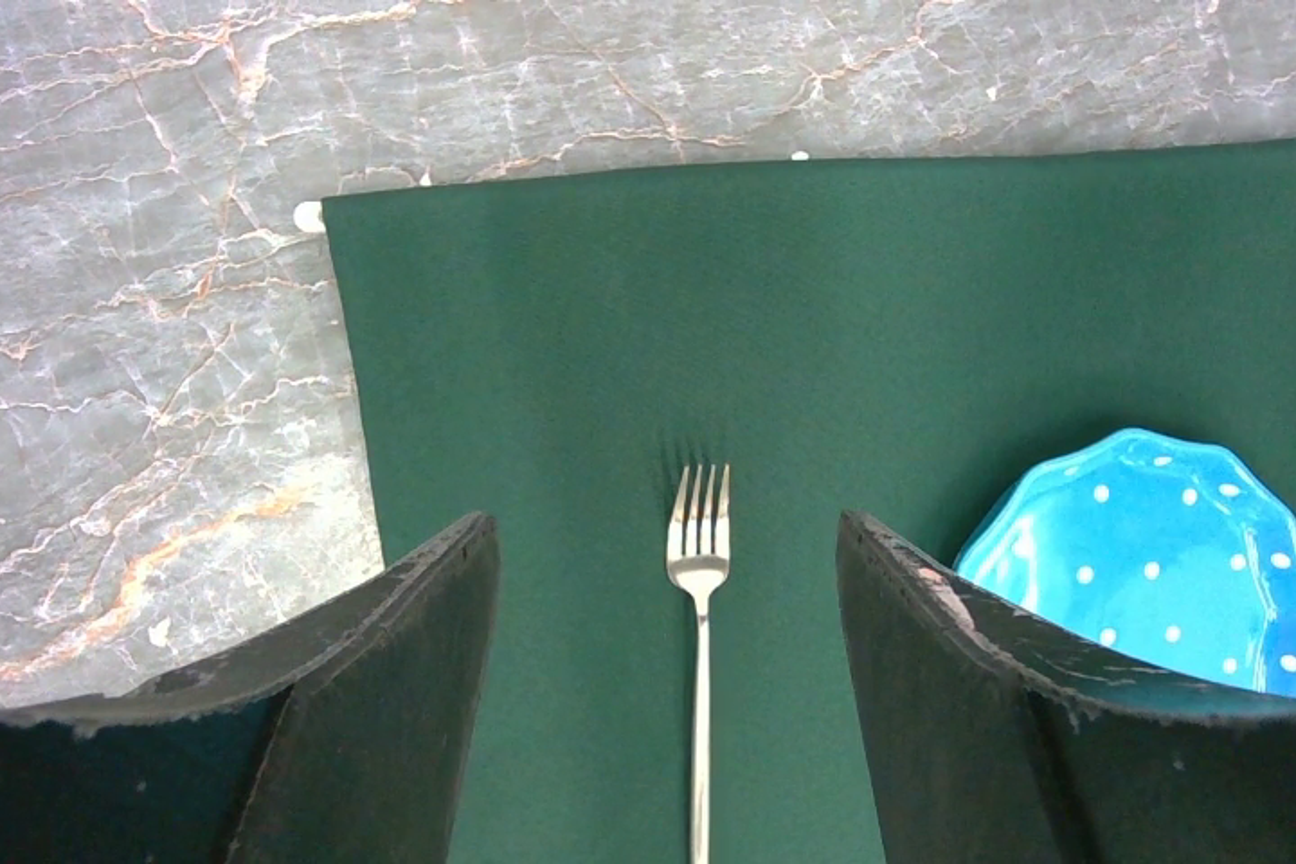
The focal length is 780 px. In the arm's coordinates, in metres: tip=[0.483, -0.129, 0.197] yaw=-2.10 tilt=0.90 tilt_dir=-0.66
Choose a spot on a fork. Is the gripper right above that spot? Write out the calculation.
Fork: at (702, 522)
Where the gripper would land: (599, 481)
Gap right in the picture ≈ 0.043 m
Gap up in the picture ≈ -0.018 m
Picture right, in the arm's axes = (cos(yaw), sin(yaw)) = (cos(-2.10), sin(-2.10)) = (-0.505, -0.863)
Picture up, in the arm's axes = (-sin(yaw), cos(yaw)) = (0.863, -0.505)
Move = gap right × picture right + gap up × picture up = 0.043 × (-0.505, -0.863) + (-0.018) × (0.863, -0.505) = (-0.037, -0.028) m
Target = tip + move = (0.483, -0.129) + (-0.037, -0.028) = (0.446, -0.157) m
Distance to move = √((-0.037)² + (-0.028)²) = 0.046 m
Lined up (within 0.02 m)? 0.046 ≥ 0.02, so no
